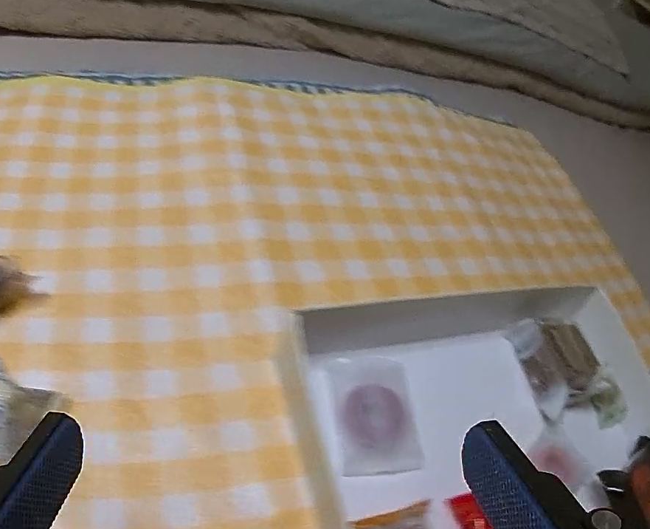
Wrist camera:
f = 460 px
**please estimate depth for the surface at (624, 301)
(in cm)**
51.0 centimetres

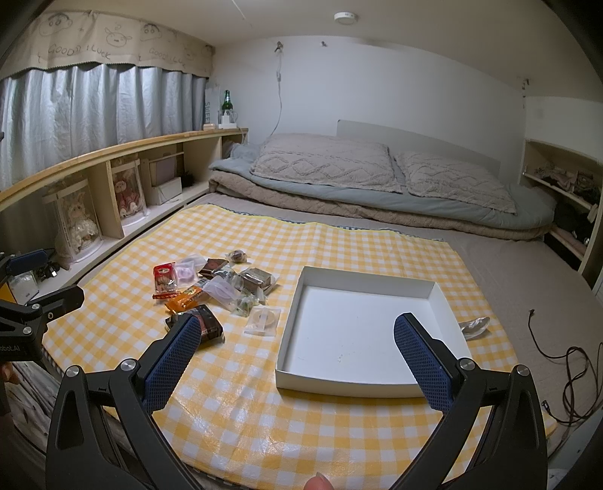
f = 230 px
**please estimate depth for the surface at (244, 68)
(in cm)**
118.7 centimetres

